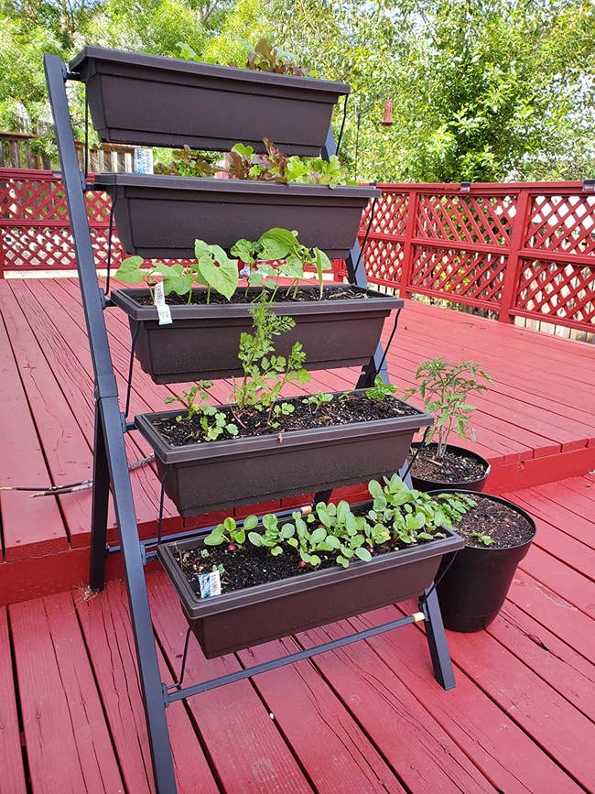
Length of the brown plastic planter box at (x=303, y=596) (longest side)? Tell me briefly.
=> Maybe 1.9ft.
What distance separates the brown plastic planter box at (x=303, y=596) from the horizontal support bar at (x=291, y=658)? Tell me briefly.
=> Around 0.4ft.
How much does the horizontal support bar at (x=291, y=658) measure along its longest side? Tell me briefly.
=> Somewhere around 1.8ft.
